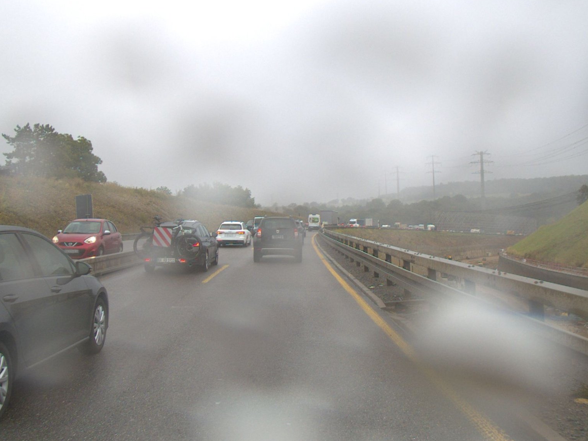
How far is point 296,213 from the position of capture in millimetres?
22155

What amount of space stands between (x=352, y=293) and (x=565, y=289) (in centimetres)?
830

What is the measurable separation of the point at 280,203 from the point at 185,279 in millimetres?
6404

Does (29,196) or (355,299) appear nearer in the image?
(355,299)

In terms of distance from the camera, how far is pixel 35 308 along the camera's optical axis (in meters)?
5.13

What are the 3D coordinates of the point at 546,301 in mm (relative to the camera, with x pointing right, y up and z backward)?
(2217, -680, -5462)

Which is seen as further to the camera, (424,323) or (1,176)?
(1,176)

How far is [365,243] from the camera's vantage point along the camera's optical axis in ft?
56.6

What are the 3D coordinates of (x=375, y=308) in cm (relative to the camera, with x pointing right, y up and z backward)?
(146, -149, -1110)

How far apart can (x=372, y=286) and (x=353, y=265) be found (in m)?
6.01

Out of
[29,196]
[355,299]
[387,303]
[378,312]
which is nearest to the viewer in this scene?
[378,312]

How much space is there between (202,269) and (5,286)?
11.8 metres

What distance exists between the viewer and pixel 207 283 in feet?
54.6

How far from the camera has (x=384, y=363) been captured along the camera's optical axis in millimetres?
6783

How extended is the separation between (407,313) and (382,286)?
2.78 metres

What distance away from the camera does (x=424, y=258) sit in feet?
33.1

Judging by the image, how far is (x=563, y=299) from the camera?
16.9ft

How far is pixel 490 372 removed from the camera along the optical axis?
5.97 m

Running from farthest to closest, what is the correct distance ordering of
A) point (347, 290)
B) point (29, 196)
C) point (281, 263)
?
point (29, 196), point (281, 263), point (347, 290)

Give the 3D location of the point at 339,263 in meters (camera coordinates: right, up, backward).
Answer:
(1.55, -1.38, -21.01)

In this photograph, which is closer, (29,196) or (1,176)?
(29,196)

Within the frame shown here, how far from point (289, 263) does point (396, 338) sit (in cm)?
1415

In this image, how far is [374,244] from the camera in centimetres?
1562
